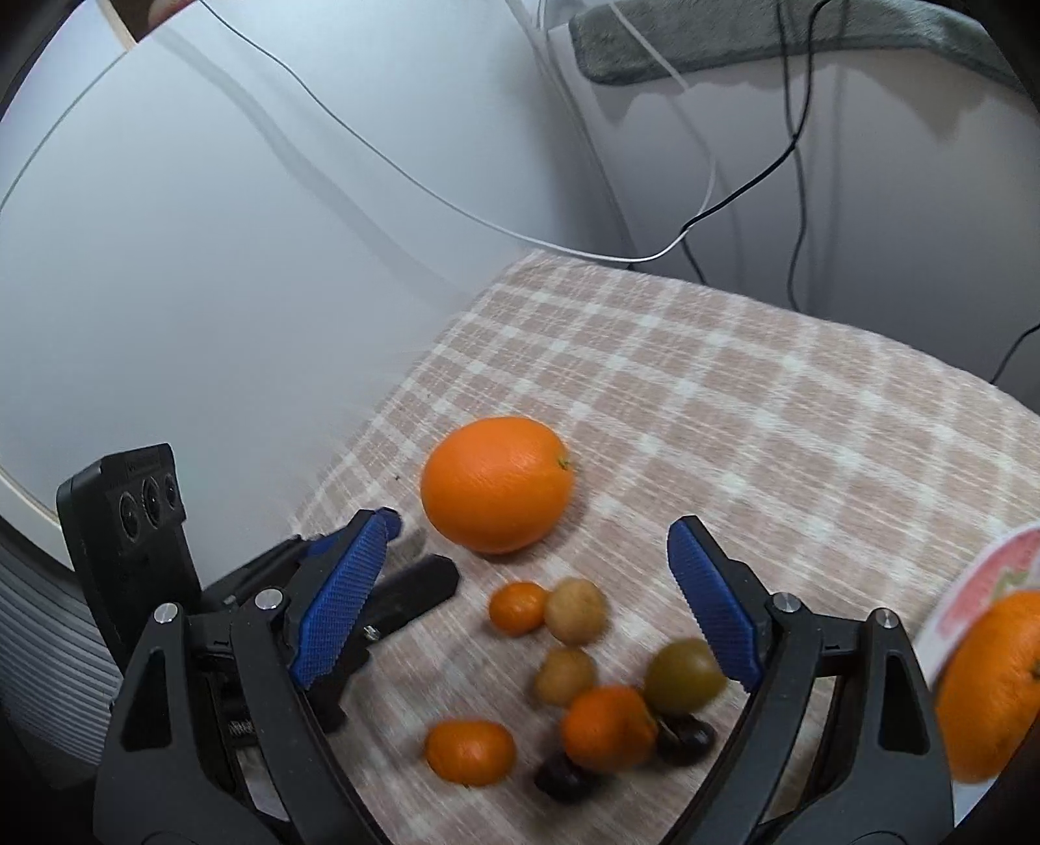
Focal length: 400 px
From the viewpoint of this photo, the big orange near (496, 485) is one hundred sixty-six millimetres away.
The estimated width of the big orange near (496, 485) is seventy-two millimetres.
